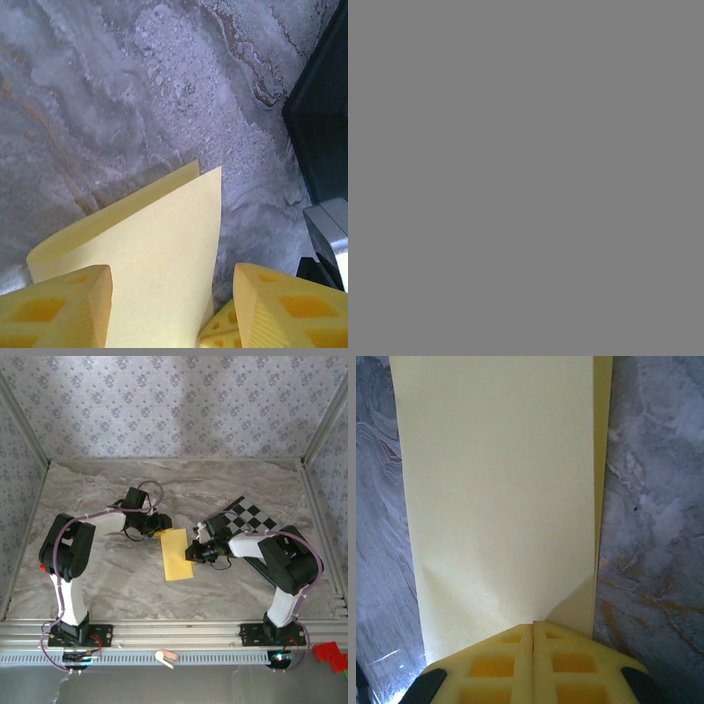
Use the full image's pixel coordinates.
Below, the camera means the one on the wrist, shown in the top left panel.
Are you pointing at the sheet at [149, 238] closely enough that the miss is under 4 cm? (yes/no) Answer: Yes
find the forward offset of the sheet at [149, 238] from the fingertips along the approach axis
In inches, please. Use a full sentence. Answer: For the fingertips to be even with the sheet at [149, 238], the arm must advance 1.6 in.
